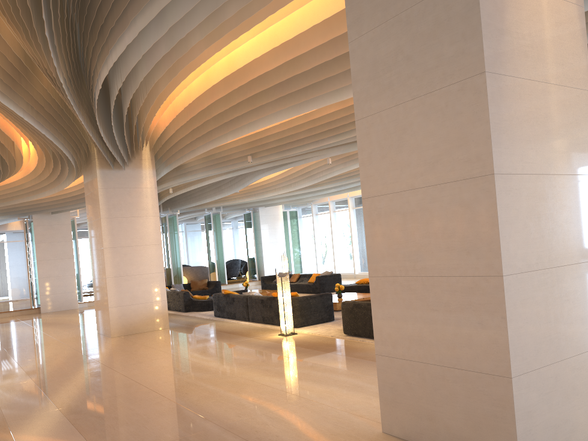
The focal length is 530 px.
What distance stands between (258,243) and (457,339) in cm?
2120

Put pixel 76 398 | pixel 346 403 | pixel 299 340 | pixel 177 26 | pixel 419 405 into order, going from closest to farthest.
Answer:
pixel 419 405 → pixel 346 403 → pixel 177 26 → pixel 76 398 → pixel 299 340

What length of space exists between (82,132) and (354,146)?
5.24m

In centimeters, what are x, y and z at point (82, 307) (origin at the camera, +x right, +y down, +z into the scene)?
(-793, 327, 2012)

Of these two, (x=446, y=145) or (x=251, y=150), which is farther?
(x=251, y=150)

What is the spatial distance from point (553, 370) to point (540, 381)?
16 cm

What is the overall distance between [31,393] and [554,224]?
249 inches

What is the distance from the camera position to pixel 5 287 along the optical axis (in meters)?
25.4

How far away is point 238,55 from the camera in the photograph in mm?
7065

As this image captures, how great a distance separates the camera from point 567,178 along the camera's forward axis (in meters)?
3.67

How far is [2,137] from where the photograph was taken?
9760mm

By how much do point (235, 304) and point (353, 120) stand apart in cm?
507

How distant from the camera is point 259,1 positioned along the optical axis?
5.24m

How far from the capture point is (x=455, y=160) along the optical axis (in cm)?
347

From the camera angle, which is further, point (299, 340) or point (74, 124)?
point (74, 124)

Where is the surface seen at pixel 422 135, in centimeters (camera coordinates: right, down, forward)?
(89, -59, 370)

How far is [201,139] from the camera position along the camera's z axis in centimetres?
1005

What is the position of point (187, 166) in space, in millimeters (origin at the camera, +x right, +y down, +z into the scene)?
(-2620, -1316, 13377)

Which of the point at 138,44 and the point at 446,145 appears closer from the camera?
the point at 446,145

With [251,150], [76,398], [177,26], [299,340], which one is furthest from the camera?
[251,150]

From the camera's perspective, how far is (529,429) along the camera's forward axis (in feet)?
10.6

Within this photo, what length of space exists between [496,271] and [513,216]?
367 millimetres

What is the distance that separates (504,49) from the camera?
338 cm
